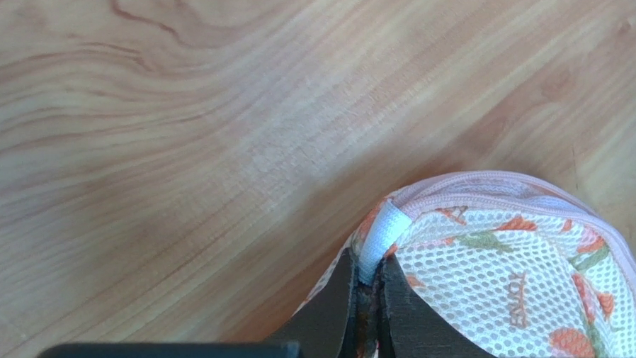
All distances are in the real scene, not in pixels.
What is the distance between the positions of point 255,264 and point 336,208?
33mm

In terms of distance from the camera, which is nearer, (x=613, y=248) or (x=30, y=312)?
(x=30, y=312)

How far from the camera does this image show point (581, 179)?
0.20 metres

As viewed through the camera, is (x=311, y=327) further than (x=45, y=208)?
No

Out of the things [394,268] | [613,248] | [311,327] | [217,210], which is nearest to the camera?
[311,327]

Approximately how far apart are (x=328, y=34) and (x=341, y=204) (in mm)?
57

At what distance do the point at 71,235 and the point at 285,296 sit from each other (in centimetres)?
6.7

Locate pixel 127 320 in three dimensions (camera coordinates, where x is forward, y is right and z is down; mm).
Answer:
(143, -57, 43)

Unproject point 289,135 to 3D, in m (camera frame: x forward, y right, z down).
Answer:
(0.153, -0.009, -0.014)

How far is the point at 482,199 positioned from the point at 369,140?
45 mm

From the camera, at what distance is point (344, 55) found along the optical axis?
156mm

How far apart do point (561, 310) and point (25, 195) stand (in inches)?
6.87

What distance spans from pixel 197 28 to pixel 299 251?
3.00 inches

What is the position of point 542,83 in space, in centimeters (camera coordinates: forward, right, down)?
(18.8, 9.6, -4.1)

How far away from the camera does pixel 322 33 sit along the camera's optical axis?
153 millimetres

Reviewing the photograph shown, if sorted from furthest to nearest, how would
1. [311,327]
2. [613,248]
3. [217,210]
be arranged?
[613,248] > [217,210] > [311,327]

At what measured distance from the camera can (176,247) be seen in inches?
5.70

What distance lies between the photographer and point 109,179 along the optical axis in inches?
5.37

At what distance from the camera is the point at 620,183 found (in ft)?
0.71

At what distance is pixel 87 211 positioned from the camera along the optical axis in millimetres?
135

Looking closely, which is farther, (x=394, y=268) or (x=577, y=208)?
(x=577, y=208)

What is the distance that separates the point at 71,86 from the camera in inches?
5.14

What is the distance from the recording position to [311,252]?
0.16m
